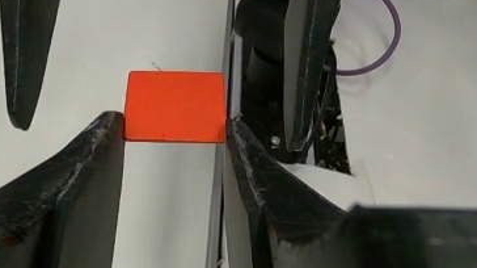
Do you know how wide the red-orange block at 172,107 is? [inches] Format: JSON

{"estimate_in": 1.2}

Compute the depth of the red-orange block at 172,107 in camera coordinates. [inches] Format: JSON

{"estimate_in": 6.0}

